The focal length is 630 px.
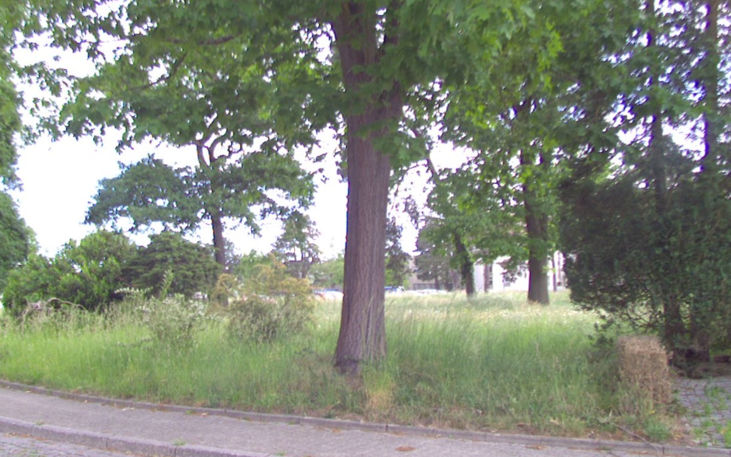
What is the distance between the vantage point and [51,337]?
12.4 metres

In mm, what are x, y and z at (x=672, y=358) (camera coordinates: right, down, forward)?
(3059, 1297, 6838)

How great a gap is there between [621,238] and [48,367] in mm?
9464

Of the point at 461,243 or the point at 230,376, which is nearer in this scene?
the point at 230,376

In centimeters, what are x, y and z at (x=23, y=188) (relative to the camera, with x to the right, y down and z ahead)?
(-3109, -373, 5384)

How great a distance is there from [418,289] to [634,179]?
4.11 metres

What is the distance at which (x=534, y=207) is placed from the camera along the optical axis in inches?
1377

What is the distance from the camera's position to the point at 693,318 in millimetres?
10090

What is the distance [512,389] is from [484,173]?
4804mm

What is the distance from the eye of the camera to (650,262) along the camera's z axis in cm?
994

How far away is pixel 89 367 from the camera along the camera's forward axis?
9.56 metres

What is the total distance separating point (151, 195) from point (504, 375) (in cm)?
2236

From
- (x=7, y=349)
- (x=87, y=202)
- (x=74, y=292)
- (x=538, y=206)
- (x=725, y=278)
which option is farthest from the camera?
(x=538, y=206)

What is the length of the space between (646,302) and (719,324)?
3.04ft

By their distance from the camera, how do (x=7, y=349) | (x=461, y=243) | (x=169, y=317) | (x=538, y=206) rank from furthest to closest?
1. (x=461, y=243)
2. (x=538, y=206)
3. (x=7, y=349)
4. (x=169, y=317)

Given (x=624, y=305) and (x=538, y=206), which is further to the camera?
(x=538, y=206)

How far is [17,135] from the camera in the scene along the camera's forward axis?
6069mm

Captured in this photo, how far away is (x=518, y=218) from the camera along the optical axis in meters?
34.6

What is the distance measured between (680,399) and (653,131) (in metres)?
4.82

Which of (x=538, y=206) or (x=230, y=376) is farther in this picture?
(x=538, y=206)

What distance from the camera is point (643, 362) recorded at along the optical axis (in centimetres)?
714

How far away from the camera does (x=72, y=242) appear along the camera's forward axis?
70.3 ft

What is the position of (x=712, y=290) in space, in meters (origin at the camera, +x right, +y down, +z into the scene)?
(4.77, 0.88, 9.59)
